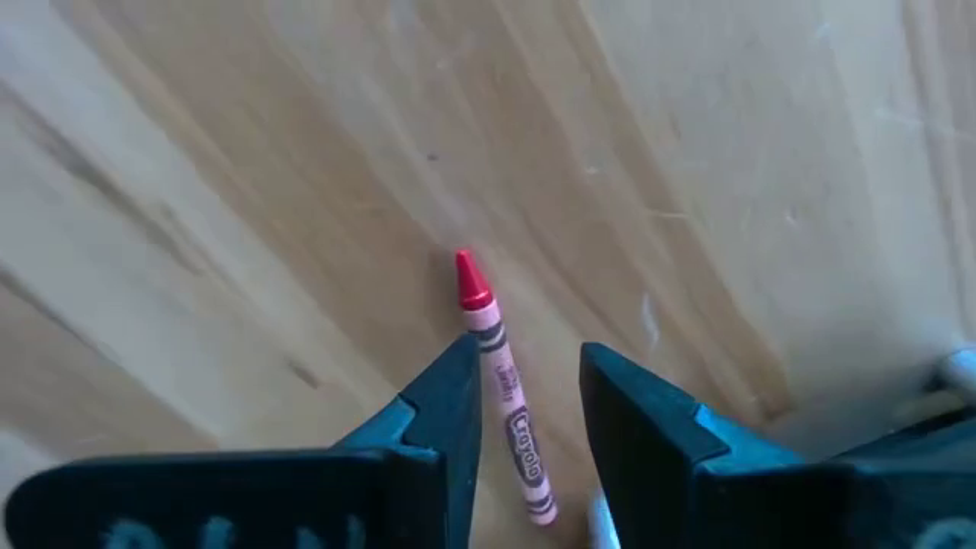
tip-to-single red wax crayon at (500, 383) offset: Left by 1.0 cm / down by 1.5 cm / forward by 1.4 cm
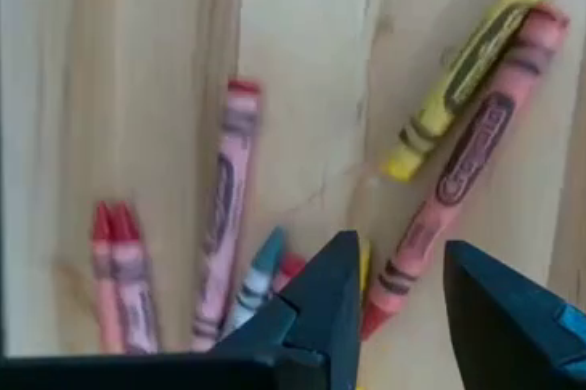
tip-to-red crayon at (395, 273) offset: Left by 0.2 cm / down by 1.7 cm / forward by 2.1 cm
